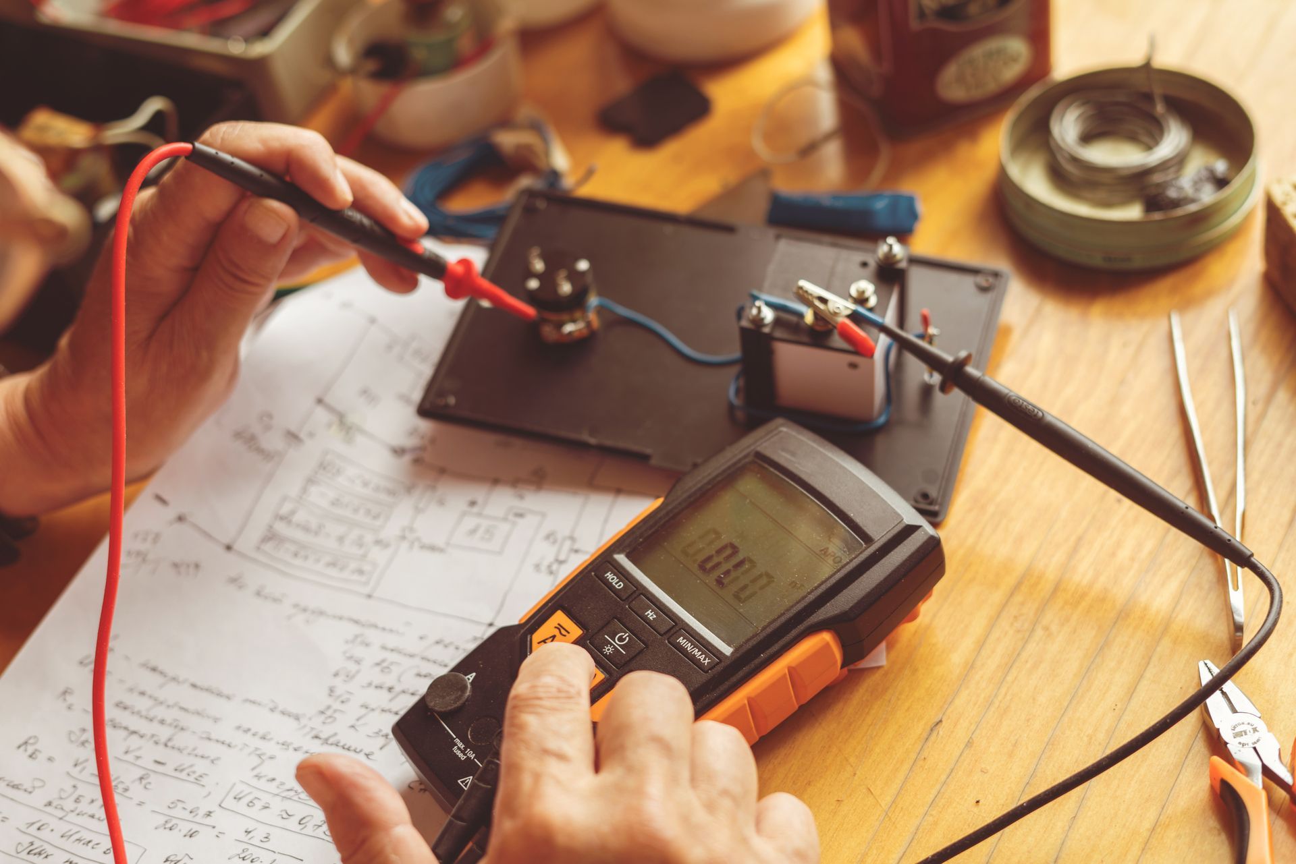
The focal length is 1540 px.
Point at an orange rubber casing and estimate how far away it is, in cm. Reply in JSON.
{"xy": [763, 685], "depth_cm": 40.7}
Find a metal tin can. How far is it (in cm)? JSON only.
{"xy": [1126, 219], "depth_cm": 49.3}
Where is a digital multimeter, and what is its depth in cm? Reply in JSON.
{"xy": [708, 600], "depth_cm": 42.1}
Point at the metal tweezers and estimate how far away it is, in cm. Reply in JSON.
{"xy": [1201, 454], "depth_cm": 46.0}
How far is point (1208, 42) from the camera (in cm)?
56.5
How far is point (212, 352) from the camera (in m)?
0.49
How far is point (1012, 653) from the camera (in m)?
0.44
